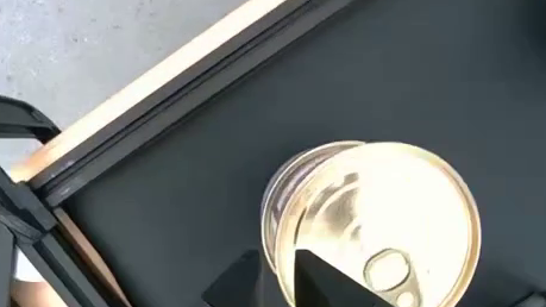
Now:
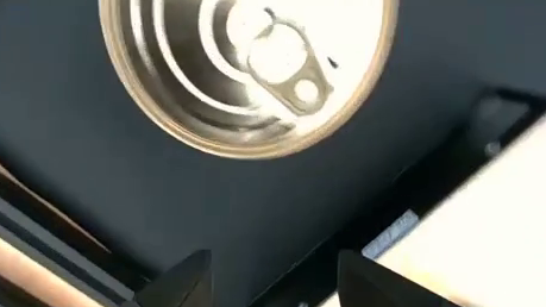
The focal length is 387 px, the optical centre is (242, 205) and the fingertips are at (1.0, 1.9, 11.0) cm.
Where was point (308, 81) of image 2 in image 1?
[408, 293]
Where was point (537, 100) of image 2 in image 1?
out of view
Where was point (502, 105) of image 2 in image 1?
out of view
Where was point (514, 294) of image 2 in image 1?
out of view
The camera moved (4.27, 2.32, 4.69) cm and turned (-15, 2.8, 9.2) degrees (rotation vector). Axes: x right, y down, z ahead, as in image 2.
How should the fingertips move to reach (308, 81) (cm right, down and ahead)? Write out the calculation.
Same point in image 1: (408, 293)
Lens distortion: small
Without the rotation = (408, 293) rotated by (15, -2.8, -9.2) degrees = (387, 165)
Shift in y = 165 - 81 = 84 px
Pixels from centre = 165 - 205 = -40 px
Depth = (focal length × move down - pixels from centre × move ahead) / shift = (387 × 2.32 - (-40) × 4.69) / 84 = (897.84 - (-187.6)) / 84 = 1085.44 / 84 = 12.9 cm
Right of the camera = (x - centre x) × depth / focal length = (308 - 242) × 12.9 / 387 = 2.2 cm
Down from the camera = (y - centre y) × depth / focal length = (81 - 205) × 12.9 / 387 = -4.1 cm
From the fingertips = (right, down, depth) - fingertips = (2.2, -4.1, 12.9) - (1.0, 1.9, 11.0) = (1.2, -6.0, 1.9) cm
Would closing now pinch that exact spot? no
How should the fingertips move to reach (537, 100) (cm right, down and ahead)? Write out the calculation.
Same point in image 1: out of view, so can't triangulate
Depth by eye ≈ 19.1 cm
Right of the camera ≈ 14.8 cm
Down from the camera ≈ -5.2 cm
From the fingertips = (right, down, depth) - fingertips = (14.8, -5.2, 19.1) - (1.0, 1.9, 11.0) = (13.8, -7.1, 8.1) cm
Would closing now pinch that exact spot? no
